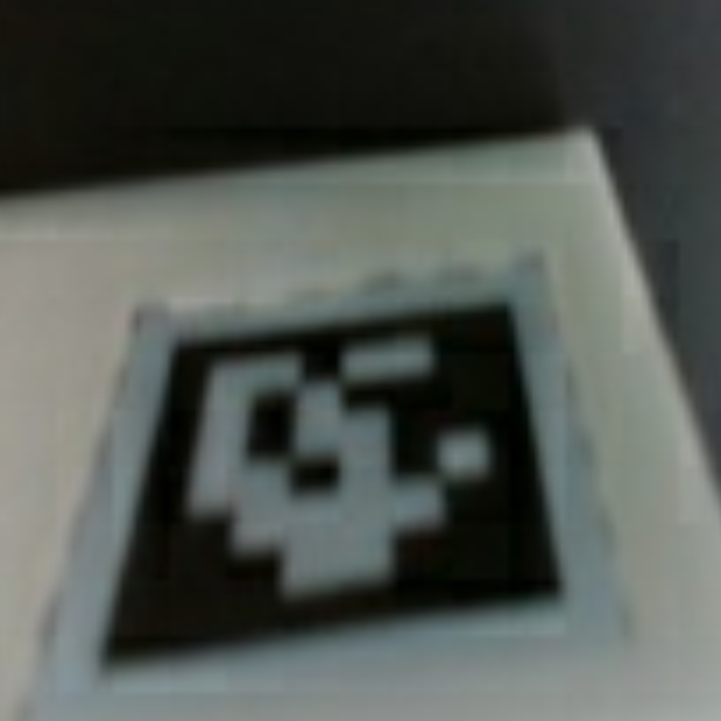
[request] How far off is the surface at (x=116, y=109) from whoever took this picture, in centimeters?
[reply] The depth is 8.2 centimeters.
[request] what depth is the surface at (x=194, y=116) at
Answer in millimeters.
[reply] Roughly 82 millimeters.
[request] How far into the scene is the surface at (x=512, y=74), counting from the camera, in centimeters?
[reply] Approximately 8.1 centimeters.
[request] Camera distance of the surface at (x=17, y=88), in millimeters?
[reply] Roughly 82 millimeters.
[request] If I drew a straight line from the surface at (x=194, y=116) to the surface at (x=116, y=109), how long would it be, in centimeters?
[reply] Approximately 0.5 centimeters.
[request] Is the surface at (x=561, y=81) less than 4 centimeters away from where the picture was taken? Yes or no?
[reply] no
